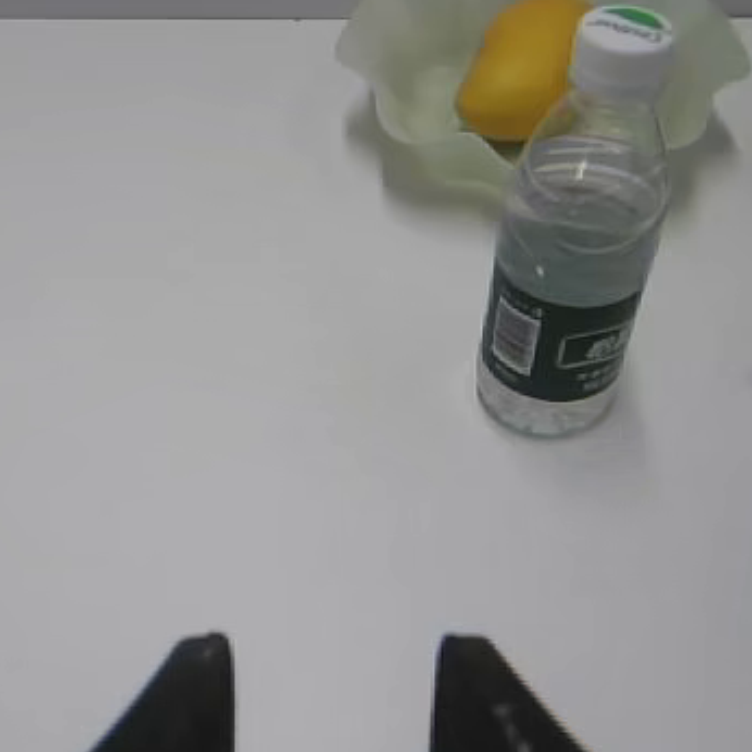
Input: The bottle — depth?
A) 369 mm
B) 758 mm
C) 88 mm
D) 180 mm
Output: A
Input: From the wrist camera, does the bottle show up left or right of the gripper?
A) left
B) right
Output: B
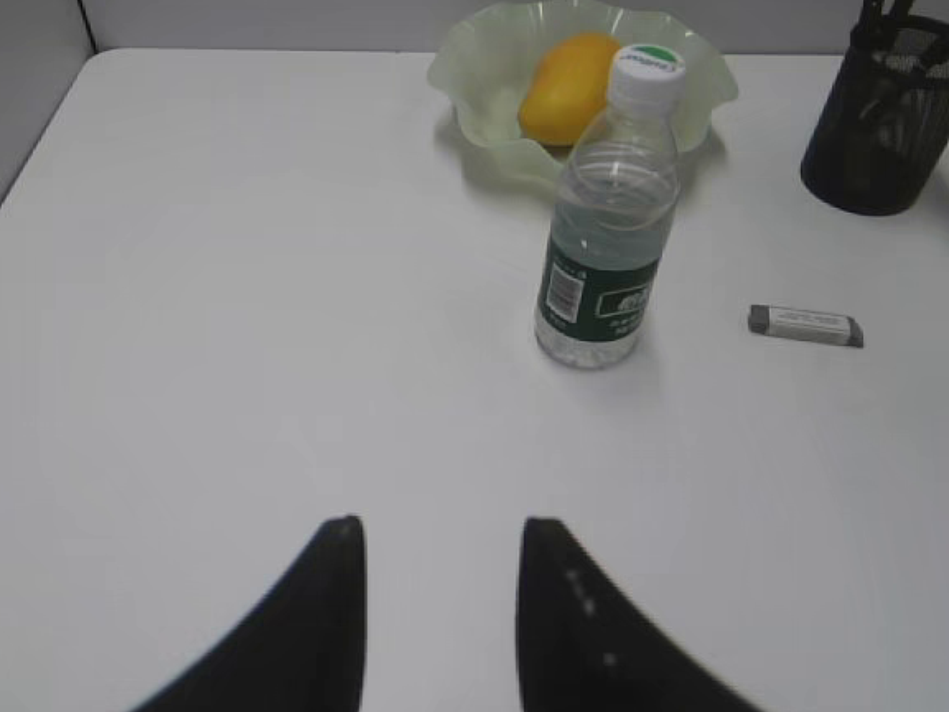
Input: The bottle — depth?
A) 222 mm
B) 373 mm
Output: B
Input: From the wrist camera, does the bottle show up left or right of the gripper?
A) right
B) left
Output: A
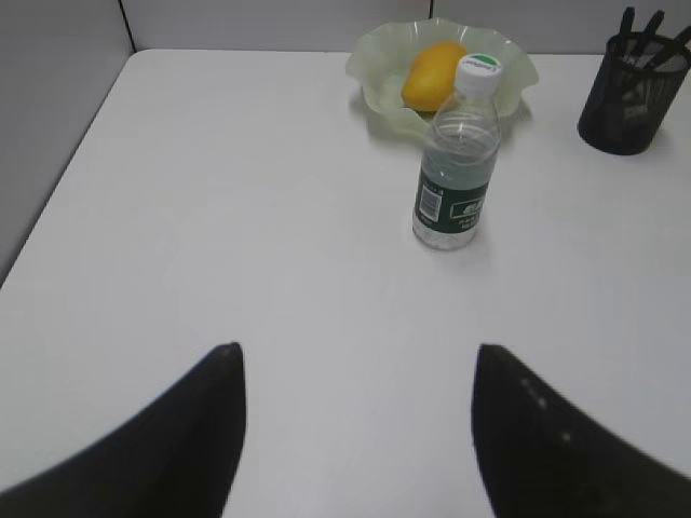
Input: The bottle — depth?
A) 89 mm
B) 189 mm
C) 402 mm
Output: C
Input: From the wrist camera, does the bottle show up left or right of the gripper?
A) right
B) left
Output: A
